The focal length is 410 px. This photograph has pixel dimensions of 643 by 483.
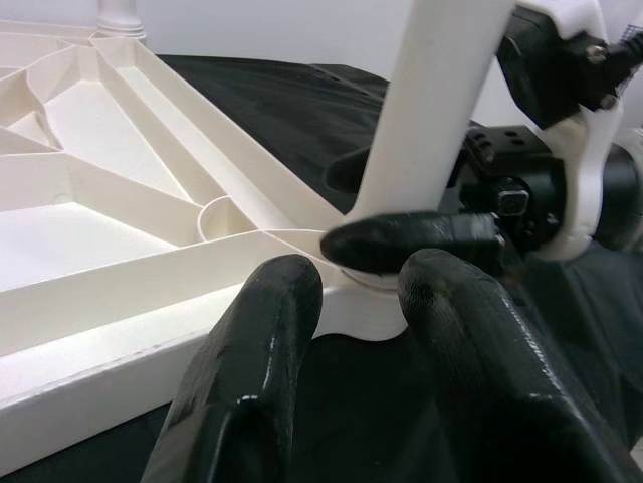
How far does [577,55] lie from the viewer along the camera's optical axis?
0.136 meters

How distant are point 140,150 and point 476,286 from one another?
272 millimetres

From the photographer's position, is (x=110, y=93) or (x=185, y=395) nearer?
(x=185, y=395)

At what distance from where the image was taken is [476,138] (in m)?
0.186

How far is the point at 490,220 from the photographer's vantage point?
0.161m

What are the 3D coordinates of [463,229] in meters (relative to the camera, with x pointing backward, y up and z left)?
(-0.156, 0.005, -0.053)

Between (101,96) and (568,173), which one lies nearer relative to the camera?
(568,173)

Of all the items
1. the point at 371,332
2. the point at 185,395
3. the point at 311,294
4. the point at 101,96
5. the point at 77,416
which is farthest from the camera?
the point at 101,96

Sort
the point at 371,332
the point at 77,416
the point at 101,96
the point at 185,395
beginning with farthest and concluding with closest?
the point at 101,96, the point at 371,332, the point at 77,416, the point at 185,395

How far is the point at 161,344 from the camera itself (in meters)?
0.135

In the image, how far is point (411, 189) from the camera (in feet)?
0.514

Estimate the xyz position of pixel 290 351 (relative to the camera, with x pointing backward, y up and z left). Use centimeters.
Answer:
(-6.7, -1.8, 0.5)

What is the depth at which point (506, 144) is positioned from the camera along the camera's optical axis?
0.176 meters

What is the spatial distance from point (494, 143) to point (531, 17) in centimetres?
5.1

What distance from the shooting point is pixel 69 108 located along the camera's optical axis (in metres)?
0.317

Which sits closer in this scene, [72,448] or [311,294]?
[311,294]

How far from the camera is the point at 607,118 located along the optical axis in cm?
14.9

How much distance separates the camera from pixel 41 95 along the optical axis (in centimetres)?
31.1

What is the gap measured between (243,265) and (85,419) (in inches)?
2.94

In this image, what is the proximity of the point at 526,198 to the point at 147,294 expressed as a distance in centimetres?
15.1

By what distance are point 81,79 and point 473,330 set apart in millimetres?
420

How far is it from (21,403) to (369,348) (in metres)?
0.133

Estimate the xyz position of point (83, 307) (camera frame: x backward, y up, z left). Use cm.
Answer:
(-13.4, -2.1, 7.8)
